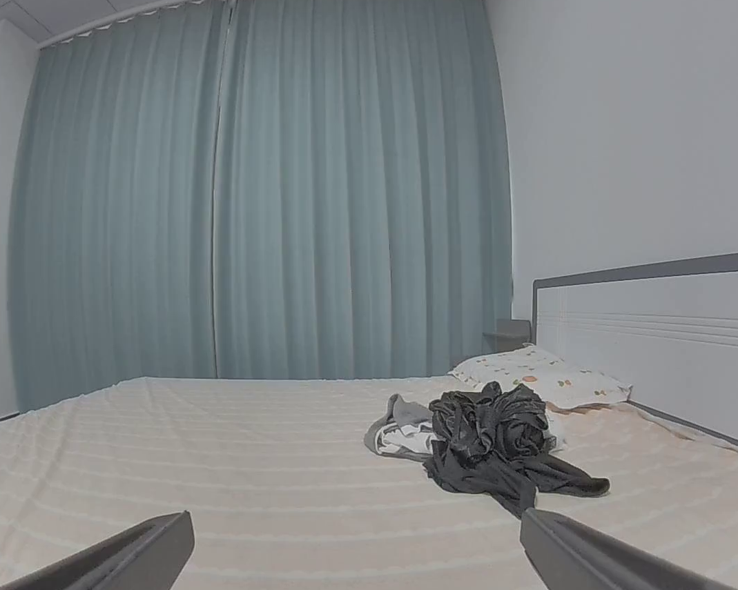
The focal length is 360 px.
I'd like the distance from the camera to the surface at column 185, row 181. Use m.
1.928 m
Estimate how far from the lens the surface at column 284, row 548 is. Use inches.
16.0 in
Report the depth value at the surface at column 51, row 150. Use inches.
74.4 in
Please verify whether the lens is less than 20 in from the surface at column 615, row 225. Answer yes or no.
No
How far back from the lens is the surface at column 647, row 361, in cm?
91.2 cm
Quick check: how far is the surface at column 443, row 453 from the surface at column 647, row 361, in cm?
74.3 cm
